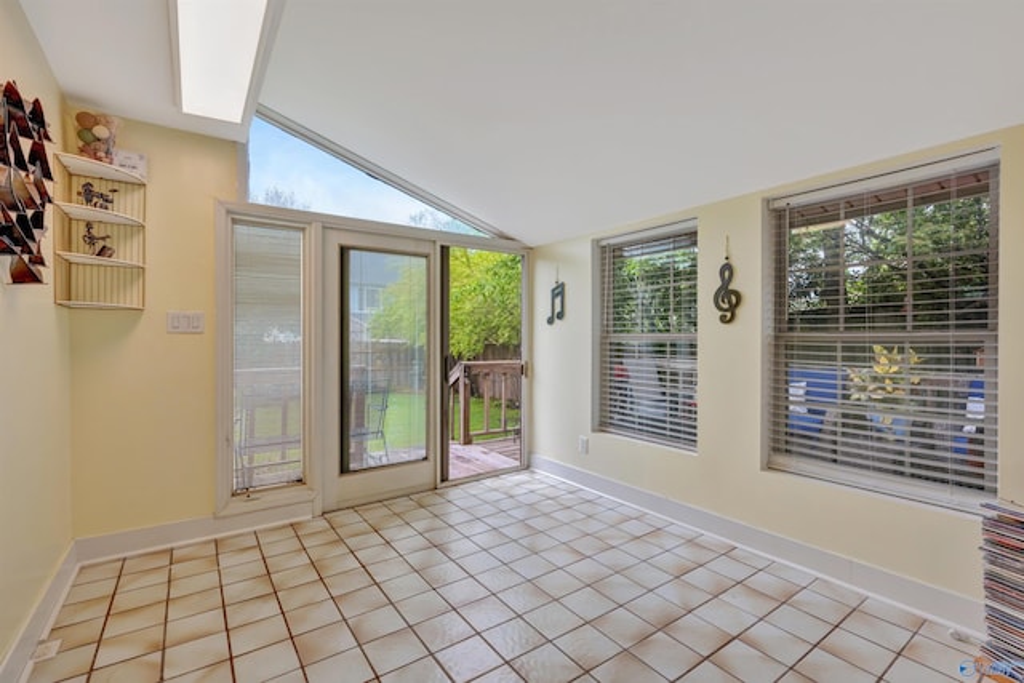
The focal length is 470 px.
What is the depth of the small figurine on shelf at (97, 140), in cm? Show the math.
Endpoints: (94, 112), (94, 159)
True size ≈ 23.9 cm
Apparent size = 159 − 112 = 47 px
Depth = focal length × true size ÷ apparent size = 470 × 23.9 ÷ 47 = 239.0 cm
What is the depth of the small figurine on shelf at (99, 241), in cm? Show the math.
Endpoints: (83, 233), (114, 254)
True size ≈ 19.0 cm
Apparent size = √((114 − 83)² + (254 − 233)²) = 37 px
Depth = focal length × true size ÷ apparent size = 470 × 19.0 ÷ 37 = 241.4 cm
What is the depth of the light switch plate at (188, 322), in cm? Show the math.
Endpoints: (166, 322), (205, 323)
True size ≈ 22.1 cm
Apparent size = √((205 − 166)² + (323 − 322)²) = 39 px
Depth = focal length × true size ÷ apparent size = 470 × 22.1 ÷ 39 = 266.3 cm
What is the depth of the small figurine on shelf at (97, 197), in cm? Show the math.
Endpoints: (77, 191), (114, 201)
True size ≈ 19.7 cm
Apparent size = √((114 − 77)² + (201 − 191)²) = 38 px
Depth = focal length × true size ÷ apparent size = 470 × 19.7 ÷ 38 = 243.7 cm
